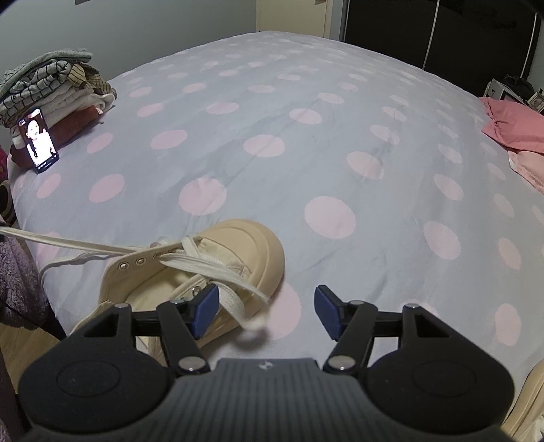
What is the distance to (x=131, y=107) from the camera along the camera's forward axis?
55.3cm

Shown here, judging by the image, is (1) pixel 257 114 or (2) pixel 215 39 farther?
(2) pixel 215 39

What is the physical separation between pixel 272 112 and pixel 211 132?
147mm

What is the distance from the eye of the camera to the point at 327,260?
0.981 ft

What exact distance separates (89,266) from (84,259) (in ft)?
0.06

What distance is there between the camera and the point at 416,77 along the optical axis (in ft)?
2.91

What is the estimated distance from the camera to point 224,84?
0.62 metres

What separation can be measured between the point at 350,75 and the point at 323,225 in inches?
27.99

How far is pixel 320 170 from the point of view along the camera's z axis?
0.40 meters

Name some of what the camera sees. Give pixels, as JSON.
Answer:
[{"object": "phone", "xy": [37, 139]}]

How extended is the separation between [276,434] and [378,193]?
0.39 metres

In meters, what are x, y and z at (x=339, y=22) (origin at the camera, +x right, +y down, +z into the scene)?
(0.646, -1.886, 1.677)

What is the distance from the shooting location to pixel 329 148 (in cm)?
43.9

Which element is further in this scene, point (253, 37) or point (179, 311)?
point (253, 37)

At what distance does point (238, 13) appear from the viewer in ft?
5.86

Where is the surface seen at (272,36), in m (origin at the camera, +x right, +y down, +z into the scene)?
(0.025, -1.135, 1.184)

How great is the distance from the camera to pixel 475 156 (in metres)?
0.49

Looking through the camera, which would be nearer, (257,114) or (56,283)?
(56,283)
